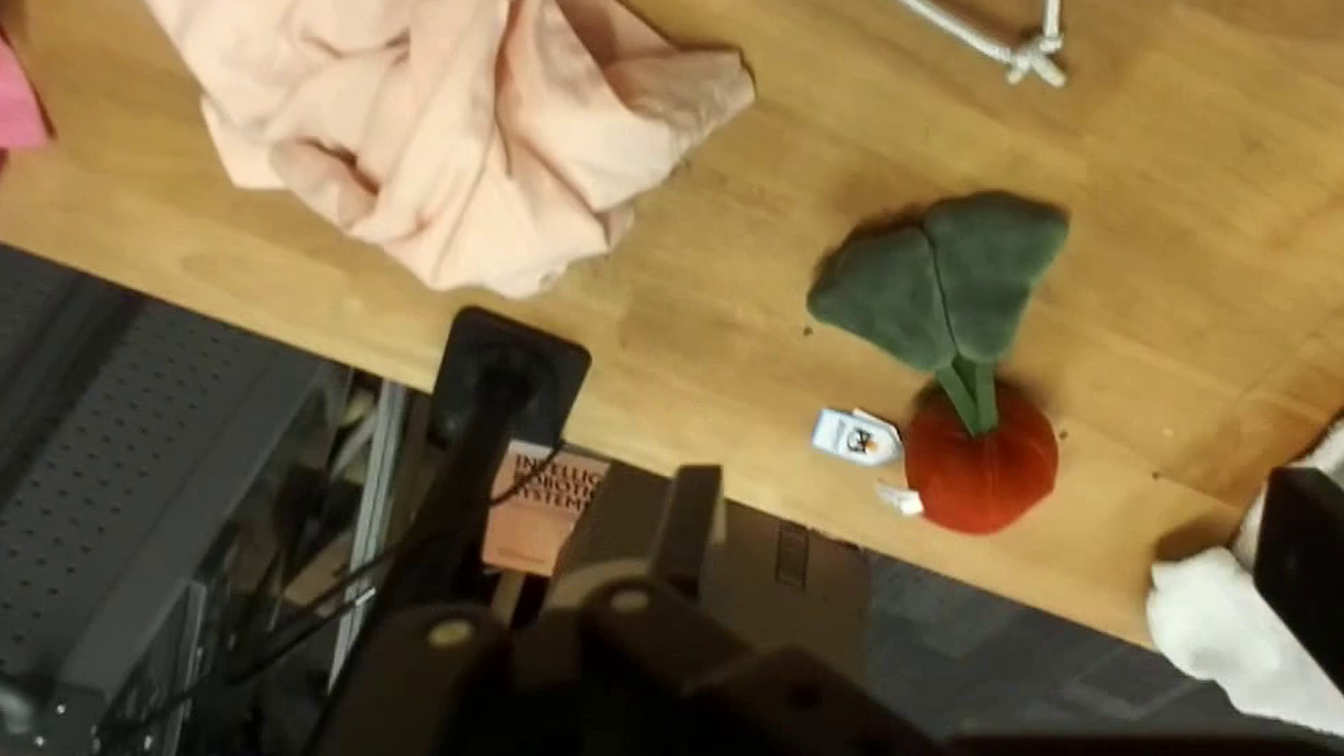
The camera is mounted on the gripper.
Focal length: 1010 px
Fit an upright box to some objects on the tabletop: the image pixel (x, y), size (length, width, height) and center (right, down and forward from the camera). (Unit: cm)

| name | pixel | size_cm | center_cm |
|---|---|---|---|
| red plush cherry toy | [966, 483] | [7.8, 4.4, 6.7] | [16.3, 3.7, 51.7] |

